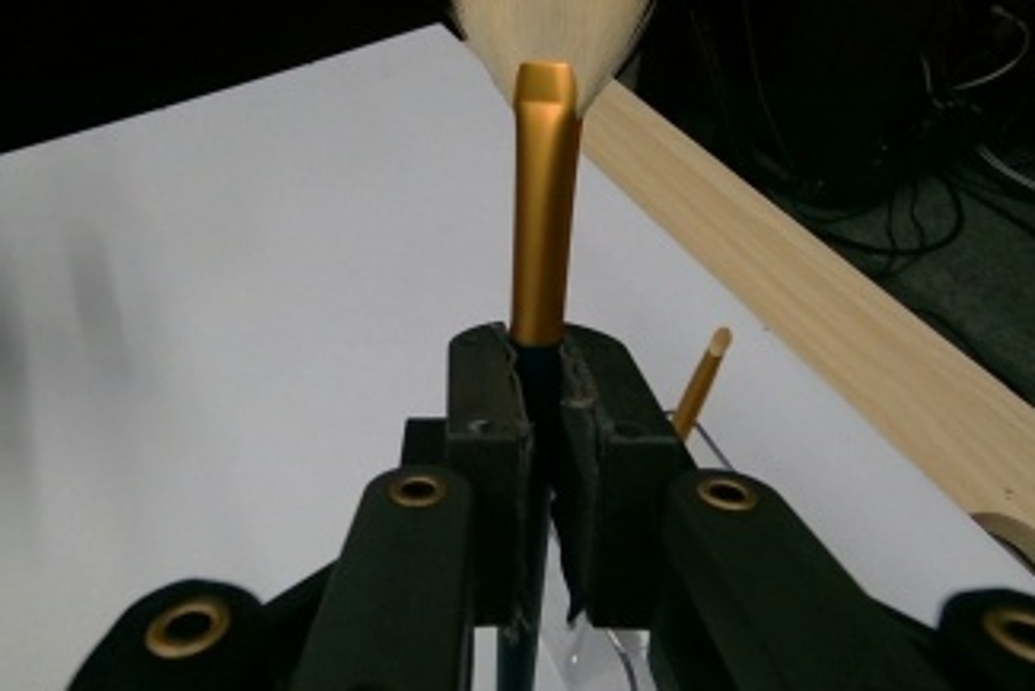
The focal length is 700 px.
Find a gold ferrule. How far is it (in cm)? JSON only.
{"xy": [542, 93], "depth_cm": 8.3}
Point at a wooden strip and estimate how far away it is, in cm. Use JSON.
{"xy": [1017, 472], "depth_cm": 34.1}
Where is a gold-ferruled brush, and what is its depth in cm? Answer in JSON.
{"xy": [549, 1], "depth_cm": 8.3}
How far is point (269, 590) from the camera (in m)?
0.301
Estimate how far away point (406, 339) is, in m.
0.387
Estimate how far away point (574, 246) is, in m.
0.425
